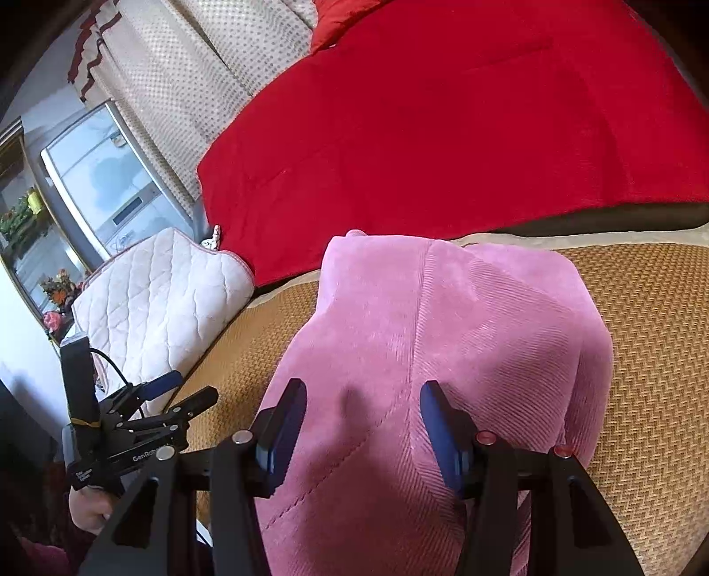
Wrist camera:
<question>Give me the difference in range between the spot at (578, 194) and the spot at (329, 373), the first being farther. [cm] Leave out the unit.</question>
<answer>7.7</answer>
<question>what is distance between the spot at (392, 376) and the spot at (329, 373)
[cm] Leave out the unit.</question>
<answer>4.2</answer>
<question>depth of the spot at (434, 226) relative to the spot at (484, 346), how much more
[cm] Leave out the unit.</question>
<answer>25.5</answer>
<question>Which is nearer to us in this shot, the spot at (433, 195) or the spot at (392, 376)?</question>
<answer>spot at (392, 376)</answer>
